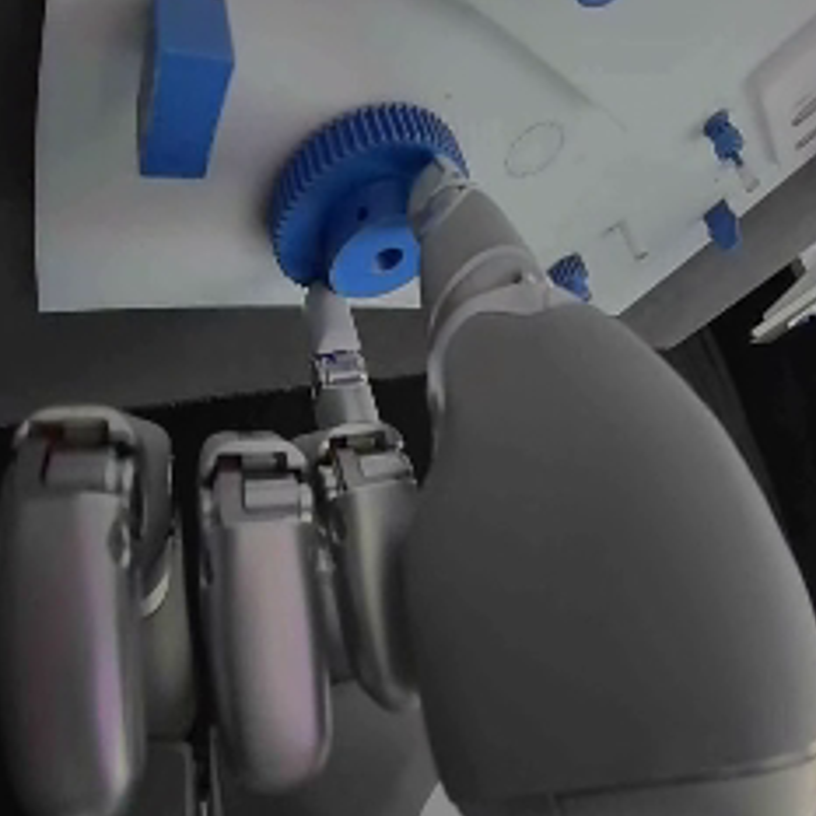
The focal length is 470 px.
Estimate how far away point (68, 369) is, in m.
0.140
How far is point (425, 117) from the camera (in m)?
0.116
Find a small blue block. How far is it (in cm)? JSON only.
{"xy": [183, 75], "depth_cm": 5.7}
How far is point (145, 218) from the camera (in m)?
0.105
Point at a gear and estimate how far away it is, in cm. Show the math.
Position in the image: (348, 208)
Opposite edges: (316, 286), (405, 107)
Apparent span = √((405 − 316)² + (286 − 107)²) = 200 px
Actual span ≈ 4.9 cm
Depth = focal length × actual span / apparent span = 470 × 4.9 / 200 = 11.5 cm
